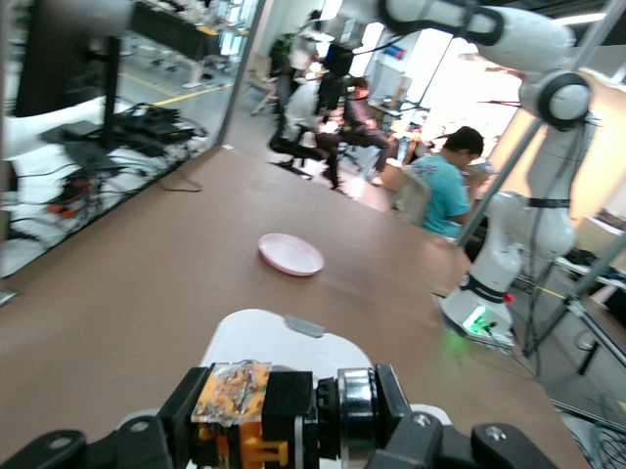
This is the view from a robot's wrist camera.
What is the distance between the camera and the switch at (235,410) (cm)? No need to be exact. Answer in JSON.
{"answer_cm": 13}
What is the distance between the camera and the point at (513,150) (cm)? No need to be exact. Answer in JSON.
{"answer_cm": 152}
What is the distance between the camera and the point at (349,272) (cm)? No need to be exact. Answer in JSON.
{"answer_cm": 112}
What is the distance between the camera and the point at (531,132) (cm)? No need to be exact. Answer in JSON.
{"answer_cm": 147}
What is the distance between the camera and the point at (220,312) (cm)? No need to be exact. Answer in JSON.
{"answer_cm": 76}
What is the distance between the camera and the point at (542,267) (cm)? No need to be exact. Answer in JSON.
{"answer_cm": 97}
